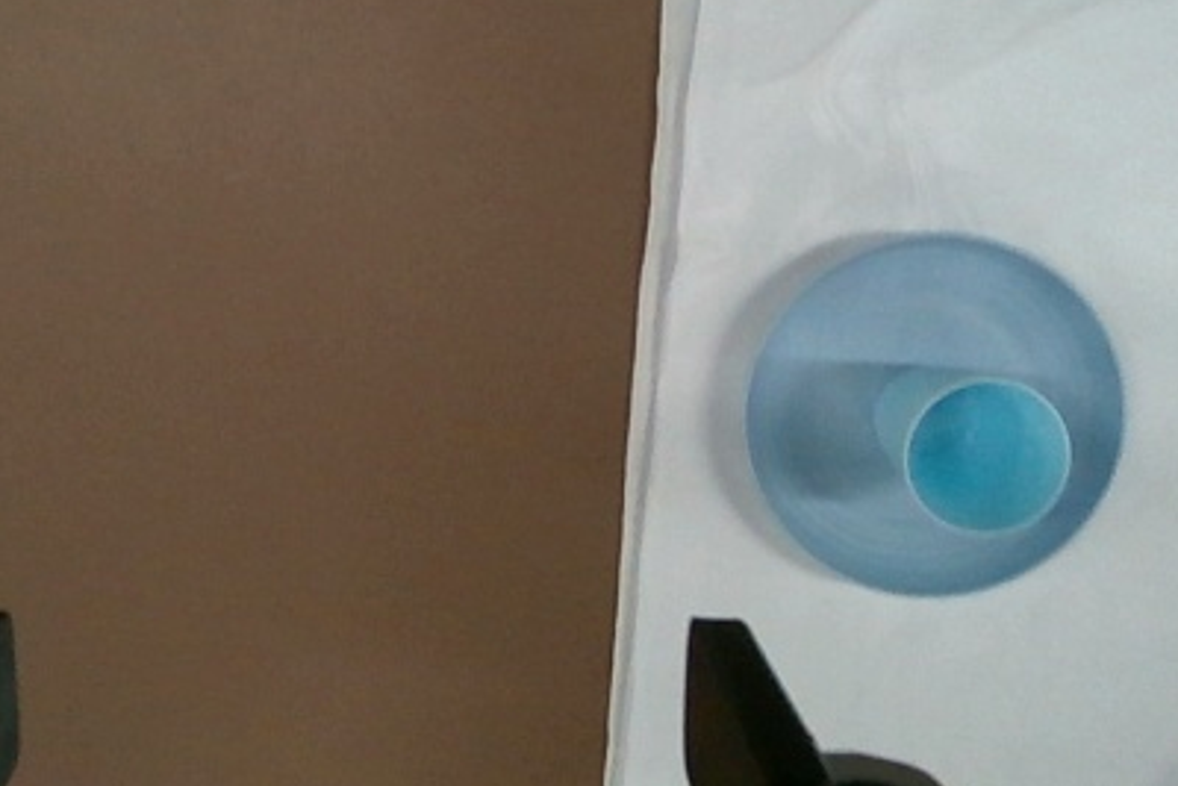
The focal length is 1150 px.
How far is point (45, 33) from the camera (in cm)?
66.0
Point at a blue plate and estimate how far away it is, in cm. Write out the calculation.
Position in the image: (946, 301)
Opposite edges: (805, 546), (1065, 285)
Span in the image = √((1065 − 805)² + (546 − 285)²) = 368 px
Real span ≈ 19.8 cm
Distance from the camera = focal length × real span ÷ span in the image = 1150 × 19.8 ÷ 368 = 61.9 cm
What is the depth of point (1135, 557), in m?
0.622
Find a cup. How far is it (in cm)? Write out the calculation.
Position in the image: (979, 445)
Opposite edges: (877, 439), (1070, 467)
Span in the image = √((1070 − 877)² + (467 − 439)²) = 195 px
Real span ≈ 9.6 cm
Distance from the camera = focal length × real span ÷ span in the image = 1150 × 9.6 ÷ 195 = 56.6 cm
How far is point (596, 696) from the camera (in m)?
0.661
